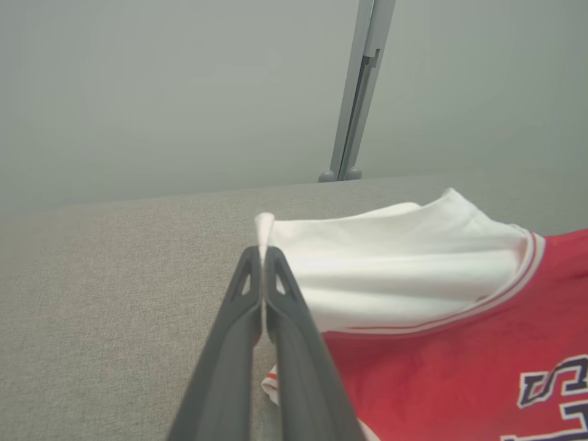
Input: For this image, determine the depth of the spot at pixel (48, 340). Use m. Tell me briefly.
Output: The depth is 0.194 m.
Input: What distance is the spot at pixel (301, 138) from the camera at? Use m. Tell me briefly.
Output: That's 0.674 m.
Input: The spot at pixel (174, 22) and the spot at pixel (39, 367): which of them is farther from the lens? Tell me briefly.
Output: I'd go with the spot at pixel (174, 22).
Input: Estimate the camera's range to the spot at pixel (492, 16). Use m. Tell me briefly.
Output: Estimated at 0.645 m.
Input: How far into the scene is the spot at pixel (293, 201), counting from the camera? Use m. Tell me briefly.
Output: 0.381 m, roughly.
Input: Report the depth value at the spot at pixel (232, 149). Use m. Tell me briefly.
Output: About 0.634 m from the camera.
